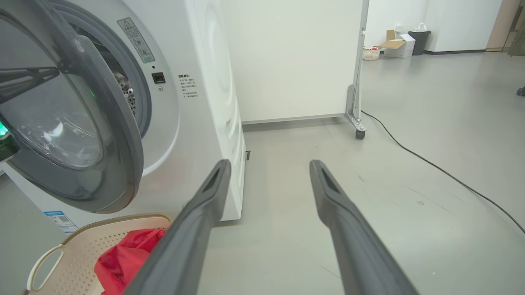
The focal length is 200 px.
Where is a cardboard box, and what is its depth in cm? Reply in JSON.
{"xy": [400, 46], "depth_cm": 247.2}
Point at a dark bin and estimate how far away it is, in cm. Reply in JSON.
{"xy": [420, 36], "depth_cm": 241.9}
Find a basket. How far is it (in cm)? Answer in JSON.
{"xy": [71, 279], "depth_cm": 46.3}
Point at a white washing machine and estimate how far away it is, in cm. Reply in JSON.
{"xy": [163, 92], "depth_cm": 41.7}
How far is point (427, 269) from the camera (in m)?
0.468
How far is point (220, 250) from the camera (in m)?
0.586
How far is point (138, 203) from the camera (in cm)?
56.3
